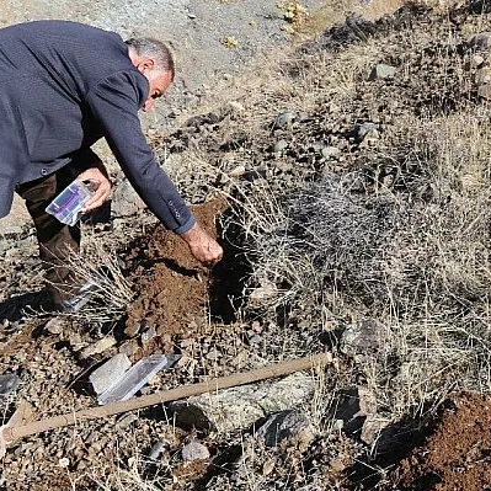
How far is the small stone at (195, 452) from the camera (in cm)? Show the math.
Opposite edges: (180, 451), (209, 451)
Physical size ≈ 10.7 cm
Apparent size = 209 - 180 = 29 px
Focal length ≈ 840 px
Distance = focal length × physical size / apparent size = 840 × 10.7 / 29 = 309.9 cm
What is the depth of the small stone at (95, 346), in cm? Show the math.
Opposite edges: (79, 358), (114, 338)
Physical size ≈ 18.7 cm
Apparent size = √((114 - 79)² + (358 - 338)²) = 40 px
Distance = focal length × physical size / apparent size = 840 × 18.7 / 40 = 392.7 cm
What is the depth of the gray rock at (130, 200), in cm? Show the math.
Opposite edges: (120, 180), (142, 210)
Physical size ≈ 22.9 cm
Apparent size = √((142 - 120)² + (210 - 180)²) = 37 px
Distance = focal length × physical size / apparent size = 840 × 22.9 / 37 = 519.9 cm
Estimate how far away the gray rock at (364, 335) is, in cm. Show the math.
Opposite edges: (339, 338), (388, 338)
Physical size ≈ 19.8 cm
Apparent size = 388 - 339 = 49 px
Distance = focal length × physical size / apparent size = 840 × 19.8 / 49 = 339.4 cm
